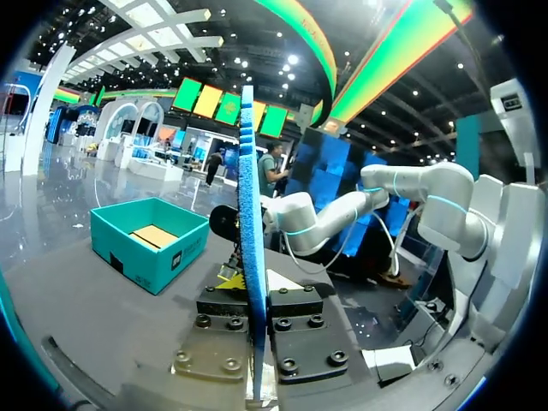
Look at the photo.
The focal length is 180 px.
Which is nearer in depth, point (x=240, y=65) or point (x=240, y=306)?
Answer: point (x=240, y=306)
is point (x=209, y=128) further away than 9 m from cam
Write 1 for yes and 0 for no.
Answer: 0
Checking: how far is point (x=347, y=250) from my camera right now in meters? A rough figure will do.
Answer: 2.4 m
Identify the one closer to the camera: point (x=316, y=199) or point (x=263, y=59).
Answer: point (x=316, y=199)
